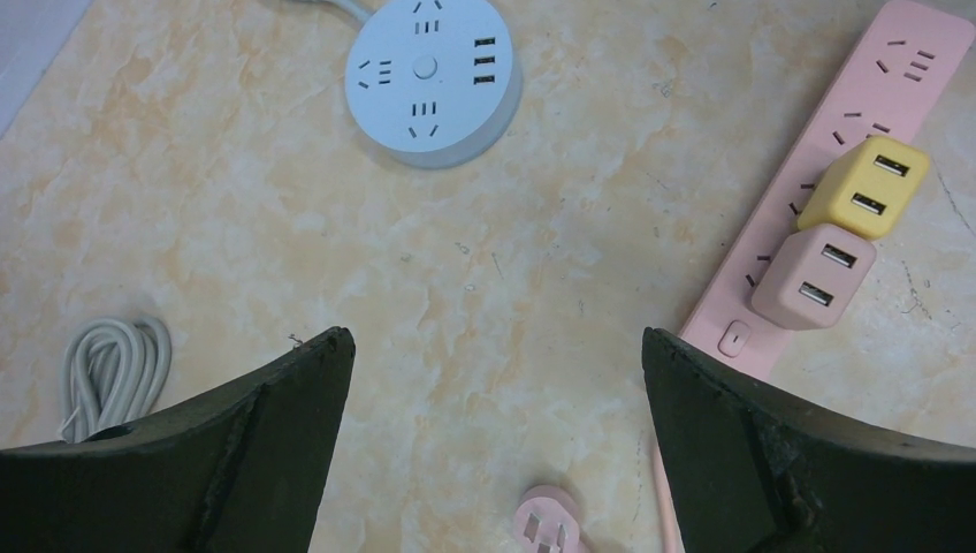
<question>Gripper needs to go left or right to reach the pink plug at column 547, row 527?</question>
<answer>Going by the photo, right.</answer>
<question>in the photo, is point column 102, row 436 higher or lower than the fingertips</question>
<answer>Point column 102, row 436 is lower in the photo.</answer>
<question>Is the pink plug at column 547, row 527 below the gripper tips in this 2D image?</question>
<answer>Yes.</answer>
